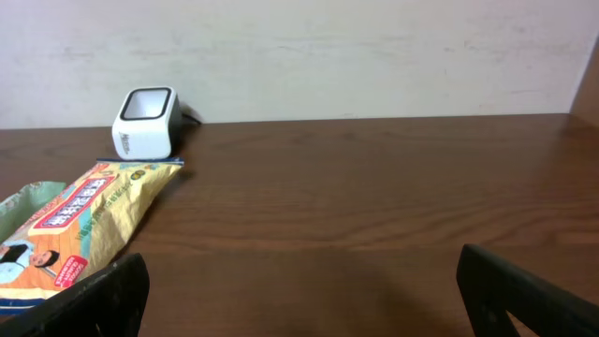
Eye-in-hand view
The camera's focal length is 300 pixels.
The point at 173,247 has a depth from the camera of 327 mm.
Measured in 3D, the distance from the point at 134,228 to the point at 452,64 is 582 mm.
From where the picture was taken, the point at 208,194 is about 410 mm away.
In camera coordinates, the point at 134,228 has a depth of 340 mm.
